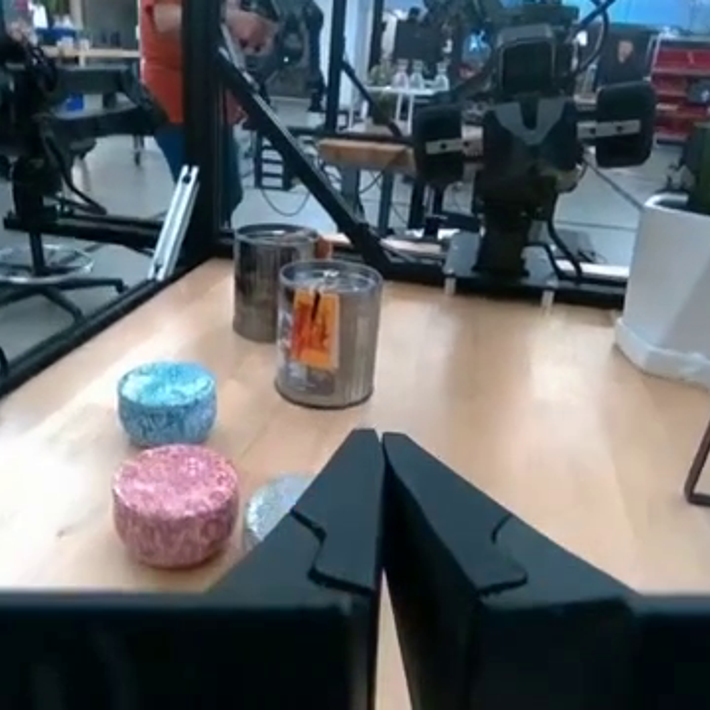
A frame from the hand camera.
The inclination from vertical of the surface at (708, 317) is 9 degrees.
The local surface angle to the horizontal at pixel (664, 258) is 85 degrees.
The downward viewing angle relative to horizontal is 25 degrees.
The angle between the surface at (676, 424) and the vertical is 90 degrees.
